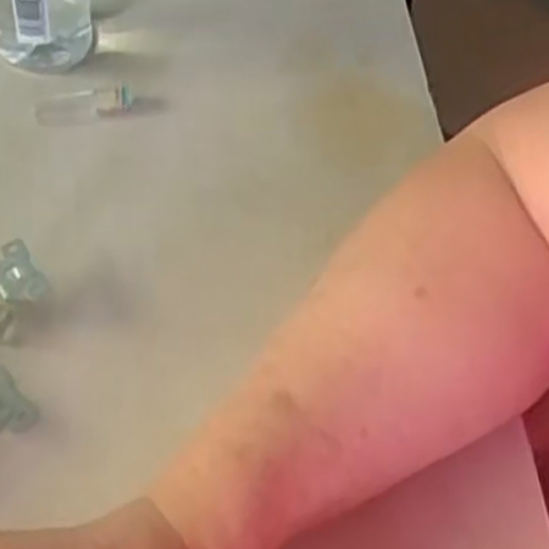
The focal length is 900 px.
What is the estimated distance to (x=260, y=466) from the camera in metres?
0.312

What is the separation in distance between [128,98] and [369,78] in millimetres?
141

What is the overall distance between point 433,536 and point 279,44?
28.0 centimetres

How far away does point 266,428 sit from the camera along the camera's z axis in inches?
12.62

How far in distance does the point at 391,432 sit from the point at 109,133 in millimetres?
226

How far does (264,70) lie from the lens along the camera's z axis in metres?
0.506

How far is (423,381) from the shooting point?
0.342m

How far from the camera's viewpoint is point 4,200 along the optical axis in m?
0.434

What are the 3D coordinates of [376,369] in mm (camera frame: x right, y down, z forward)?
(36, 33, 334)

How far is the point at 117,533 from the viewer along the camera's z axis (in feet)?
0.952

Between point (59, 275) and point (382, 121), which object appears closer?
point (59, 275)

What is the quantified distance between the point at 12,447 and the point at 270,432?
0.116 meters

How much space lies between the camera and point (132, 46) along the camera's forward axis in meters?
0.507

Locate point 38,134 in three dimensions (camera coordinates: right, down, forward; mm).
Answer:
(-125, -74, 462)

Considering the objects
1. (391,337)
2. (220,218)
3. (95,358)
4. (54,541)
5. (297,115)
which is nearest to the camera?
(54,541)

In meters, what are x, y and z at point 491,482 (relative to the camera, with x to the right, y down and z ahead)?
(0.084, 0.081, 0.375)

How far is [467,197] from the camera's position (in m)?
0.370

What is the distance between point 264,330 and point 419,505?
9.6cm

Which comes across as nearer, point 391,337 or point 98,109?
point 391,337

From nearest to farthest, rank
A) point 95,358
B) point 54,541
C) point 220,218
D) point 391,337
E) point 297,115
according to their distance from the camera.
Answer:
1. point 54,541
2. point 391,337
3. point 95,358
4. point 220,218
5. point 297,115

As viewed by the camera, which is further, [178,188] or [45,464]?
[178,188]

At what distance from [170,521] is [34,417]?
10.3 centimetres

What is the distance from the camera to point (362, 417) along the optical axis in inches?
13.08
